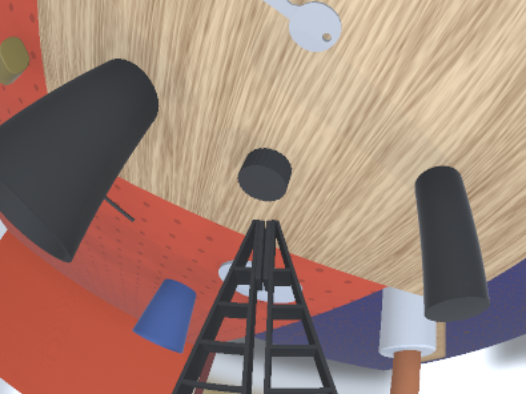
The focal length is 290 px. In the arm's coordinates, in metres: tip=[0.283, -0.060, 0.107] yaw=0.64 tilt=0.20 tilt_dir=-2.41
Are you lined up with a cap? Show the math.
Cap: at (265, 175)
Going straight down, the gripper lands at: (282, 179)
Offset right in the image ≈ -0.010 m
Offset up in the image ≈ 0.002 m
Image right, in the arm's axes = (cos(yaw), sin(yaw)) = (cos(0.64), sin(0.64)) = (0.802, 0.597)
Image up, in the arm's axes = (-sin(yaw), cos(yaw)) = (-0.597, 0.802)
Move = offset right × image right + offset up × image up = -0.010 × (0.802, 0.597) + 0.002 × (-0.597, 0.802) = (-0.009, -0.004) m
Goal = tip + move = (0.283, -0.060) + (-0.009, -0.004) = (0.274, -0.064) m
Distance to move = √((-0.009)² + (-0.004)²) = 0.010 m
Lined up (within 0.02 m)? 0.010 < 0.02, so yes
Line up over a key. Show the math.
Key: at (301, 17)
Going straight down, the gripper lands at: (282, 179)
Offset right in the image ≈ 0.006 m
Offset up in the image ≈ 0.084 m
Image right, in the arm's axes = (cos(yaw), sin(yaw)) = (cos(0.64), sin(0.64)) = (0.802, 0.597)
Image up, in the arm's axes = (-sin(yaw), cos(yaw)) = (-0.597, 0.802)
Move = offset right × image right + offset up × image up = 0.006 × (0.802, 0.597) + 0.084 × (-0.597, 0.802) = (-0.045, 0.071) m
Goal = tip + move = (0.283, -0.060) + (-0.045, 0.071) = (0.238, 0.011) m
Distance to move = √((-0.045)² + 0.071²) = 0.084 m
Already lined up (within 0.02 m)? 0.084 ≥ 0.02, so no
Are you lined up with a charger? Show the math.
Charger: at (9, 60)
Going straight down, the gripper lands at: (282, 179)
Offset right in the image ≈ -0.209 m
Offset up in the image ≈ 0.079 m
Image right, in the arm's axes = (cos(yaw), sin(yaw)) = (cos(0.64), sin(0.64)) = (0.802, 0.597)
Image up, in the arm's axes = (-sin(yaw), cos(yaw)) = (-0.597, 0.802)
Move = offset right × image right + offset up × image up = -0.209 × (0.802, 0.597) + 0.079 × (-0.597, 0.802) = (-0.215, -0.061) m
Goal = tip + move = (0.283, -0.060) + (-0.215, -0.061) = (0.068, -0.121) m
Distance to move = √((-0.215)² + (-0.061)²) = 0.223 m
Lined up (within 0.02 m)? 0.223 ≥ 0.02, so no
